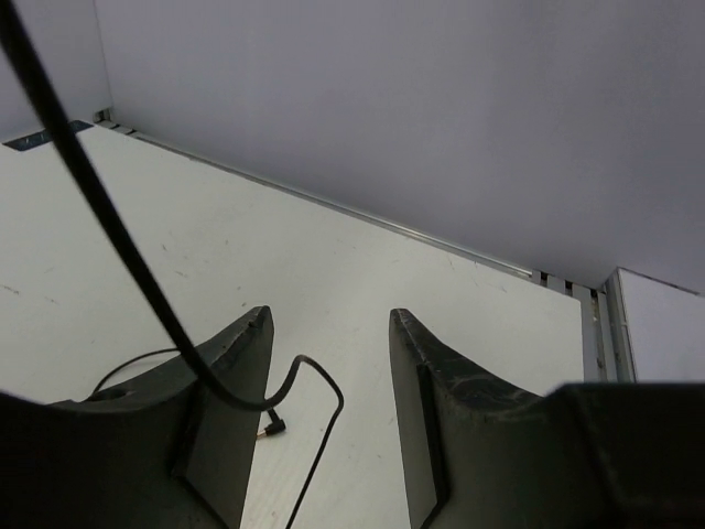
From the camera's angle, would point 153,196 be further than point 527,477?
Yes

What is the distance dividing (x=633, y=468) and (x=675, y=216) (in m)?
0.557

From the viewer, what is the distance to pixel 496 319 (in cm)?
42.4

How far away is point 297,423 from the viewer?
305mm

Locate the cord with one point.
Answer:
[121,241]

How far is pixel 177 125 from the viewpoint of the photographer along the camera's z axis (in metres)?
0.633

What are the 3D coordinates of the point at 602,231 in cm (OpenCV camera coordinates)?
(29.9, -4.2, 49.7)

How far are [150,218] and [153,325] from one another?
0.155m

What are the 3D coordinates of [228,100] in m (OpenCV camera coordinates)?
(-0.155, -0.225, 0.578)

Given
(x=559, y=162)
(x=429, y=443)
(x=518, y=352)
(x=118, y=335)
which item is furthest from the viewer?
(x=559, y=162)

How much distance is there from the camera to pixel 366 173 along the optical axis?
0.555 m

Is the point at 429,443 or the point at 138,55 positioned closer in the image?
the point at 429,443

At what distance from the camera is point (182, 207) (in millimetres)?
481

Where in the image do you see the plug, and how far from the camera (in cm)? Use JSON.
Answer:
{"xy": [271, 424], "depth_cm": 29.7}

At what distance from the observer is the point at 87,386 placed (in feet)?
0.985

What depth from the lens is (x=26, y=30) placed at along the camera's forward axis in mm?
507

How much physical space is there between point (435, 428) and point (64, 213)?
0.484 metres

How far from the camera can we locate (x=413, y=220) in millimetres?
563

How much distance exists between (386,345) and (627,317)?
0.905 feet
